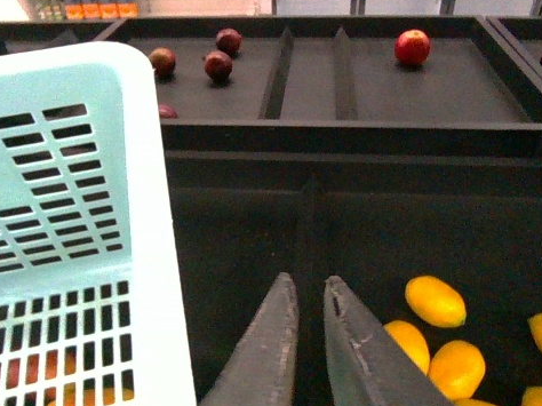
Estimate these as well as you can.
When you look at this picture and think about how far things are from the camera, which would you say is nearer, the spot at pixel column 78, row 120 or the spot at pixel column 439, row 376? spot at pixel column 78, row 120
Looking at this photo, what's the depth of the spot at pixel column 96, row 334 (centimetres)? 35
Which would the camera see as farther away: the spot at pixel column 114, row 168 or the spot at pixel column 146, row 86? spot at pixel column 114, row 168
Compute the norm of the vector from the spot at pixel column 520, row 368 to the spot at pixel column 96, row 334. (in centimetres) 49
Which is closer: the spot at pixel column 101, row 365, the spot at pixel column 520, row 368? spot at pixel column 101, row 365
